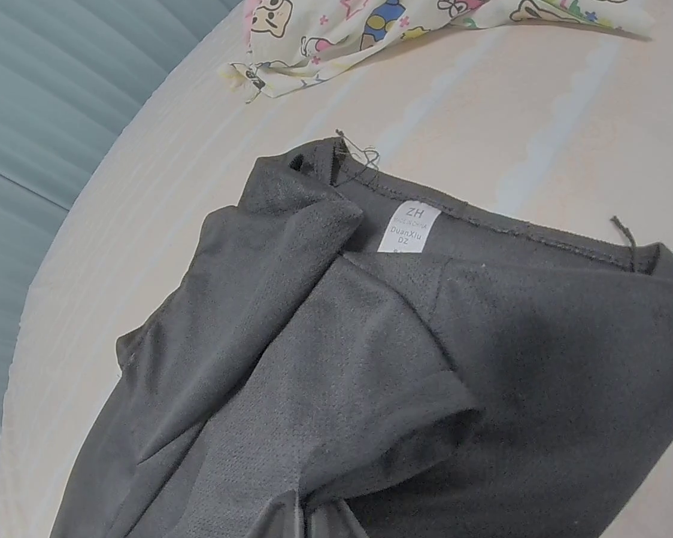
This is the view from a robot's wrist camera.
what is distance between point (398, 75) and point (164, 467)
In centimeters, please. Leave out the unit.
28.8
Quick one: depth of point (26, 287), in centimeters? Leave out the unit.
111.9
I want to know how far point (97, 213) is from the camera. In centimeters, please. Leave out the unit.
53.6
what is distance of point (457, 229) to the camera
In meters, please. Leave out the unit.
0.126
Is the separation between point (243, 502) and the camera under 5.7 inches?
yes
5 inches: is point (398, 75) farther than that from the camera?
yes
